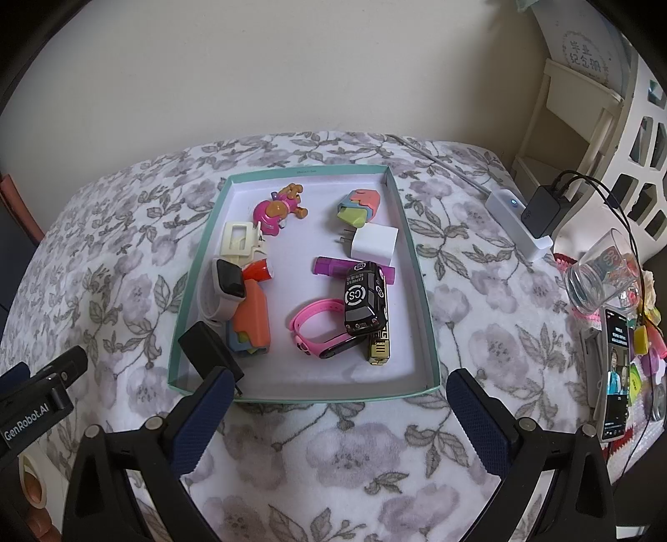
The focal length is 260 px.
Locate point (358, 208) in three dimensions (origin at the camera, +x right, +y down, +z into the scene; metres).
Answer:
(0.021, -0.087, 0.250)

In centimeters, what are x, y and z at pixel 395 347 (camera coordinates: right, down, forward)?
(5.1, 4.8, 22.2)

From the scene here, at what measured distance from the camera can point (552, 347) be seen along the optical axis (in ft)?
0.700

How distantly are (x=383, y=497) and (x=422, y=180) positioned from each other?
0.400 meters

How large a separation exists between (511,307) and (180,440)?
30.6cm

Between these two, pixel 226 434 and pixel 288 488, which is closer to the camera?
pixel 288 488

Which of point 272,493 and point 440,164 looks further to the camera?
point 440,164

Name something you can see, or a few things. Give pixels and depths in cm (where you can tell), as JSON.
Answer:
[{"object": "white shelf", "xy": [584, 104]}, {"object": "white plug", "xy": [373, 244], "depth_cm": 24.7}, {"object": "tilted glass", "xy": [600, 275]}, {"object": "cream clip", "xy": [240, 240], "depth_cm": 25.7}, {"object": "black toy car", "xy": [365, 300], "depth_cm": 18.8}, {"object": "black charger", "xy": [209, 350], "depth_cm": 18.1}]

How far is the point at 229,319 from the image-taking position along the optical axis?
21.6 cm

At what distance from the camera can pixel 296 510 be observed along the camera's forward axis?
0.497 ft

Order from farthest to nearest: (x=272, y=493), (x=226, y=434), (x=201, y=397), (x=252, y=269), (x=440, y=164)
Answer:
(x=440, y=164)
(x=252, y=269)
(x=226, y=434)
(x=272, y=493)
(x=201, y=397)

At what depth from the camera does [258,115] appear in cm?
42.6

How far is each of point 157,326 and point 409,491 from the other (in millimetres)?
301

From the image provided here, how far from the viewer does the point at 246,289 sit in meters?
0.229

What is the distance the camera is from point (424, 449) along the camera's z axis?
0.581 feet

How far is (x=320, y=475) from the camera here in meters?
0.169

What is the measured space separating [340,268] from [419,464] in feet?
0.643

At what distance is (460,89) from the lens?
34.3 centimetres
